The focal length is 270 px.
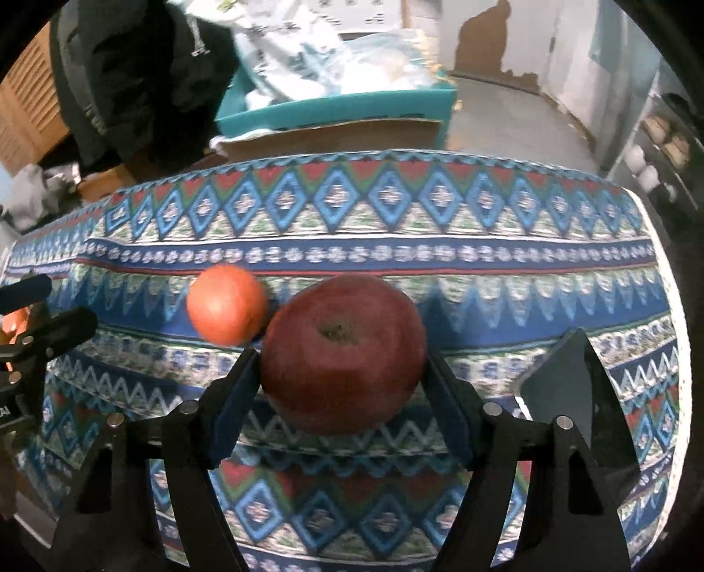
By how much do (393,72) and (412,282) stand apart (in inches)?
13.72

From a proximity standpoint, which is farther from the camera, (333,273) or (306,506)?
(333,273)

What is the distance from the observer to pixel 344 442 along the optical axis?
0.132 m

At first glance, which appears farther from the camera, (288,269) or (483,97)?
(483,97)

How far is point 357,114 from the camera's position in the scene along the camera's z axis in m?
0.319

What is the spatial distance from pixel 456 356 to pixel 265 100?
18.07 inches

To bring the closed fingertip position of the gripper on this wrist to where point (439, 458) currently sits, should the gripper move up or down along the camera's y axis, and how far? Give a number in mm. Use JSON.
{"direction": "down", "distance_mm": 60}

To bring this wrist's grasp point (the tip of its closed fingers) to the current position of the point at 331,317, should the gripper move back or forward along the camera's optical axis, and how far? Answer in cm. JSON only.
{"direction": "back", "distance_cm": 3.4}

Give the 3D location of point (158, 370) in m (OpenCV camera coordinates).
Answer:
(-0.125, 0.059, 0.150)

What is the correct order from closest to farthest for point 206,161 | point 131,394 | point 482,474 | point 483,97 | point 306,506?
point 482,474 < point 306,506 < point 131,394 < point 206,161 < point 483,97

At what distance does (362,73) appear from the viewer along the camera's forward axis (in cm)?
31.3

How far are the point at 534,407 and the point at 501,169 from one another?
17.2 centimetres

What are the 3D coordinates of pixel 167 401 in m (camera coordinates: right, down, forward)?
(-0.115, 0.077, 0.142)

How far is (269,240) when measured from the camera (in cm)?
18.1

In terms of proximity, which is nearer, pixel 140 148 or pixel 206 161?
pixel 140 148

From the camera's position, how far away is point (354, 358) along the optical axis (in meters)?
0.088

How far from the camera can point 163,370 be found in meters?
0.150

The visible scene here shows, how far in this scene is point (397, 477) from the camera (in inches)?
4.71

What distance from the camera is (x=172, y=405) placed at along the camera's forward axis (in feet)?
0.461

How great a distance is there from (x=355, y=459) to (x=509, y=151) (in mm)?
1055

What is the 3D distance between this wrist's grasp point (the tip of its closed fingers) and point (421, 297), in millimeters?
64

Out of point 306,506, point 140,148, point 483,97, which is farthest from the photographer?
point 483,97

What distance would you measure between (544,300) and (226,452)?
0.199m

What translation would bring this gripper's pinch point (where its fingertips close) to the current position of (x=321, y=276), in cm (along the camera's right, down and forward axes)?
(-1.3, -4.2, 4.2)

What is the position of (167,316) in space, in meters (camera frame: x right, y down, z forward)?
(-0.124, 0.023, 0.166)

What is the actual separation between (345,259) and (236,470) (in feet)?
0.491

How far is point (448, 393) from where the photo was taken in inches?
3.20
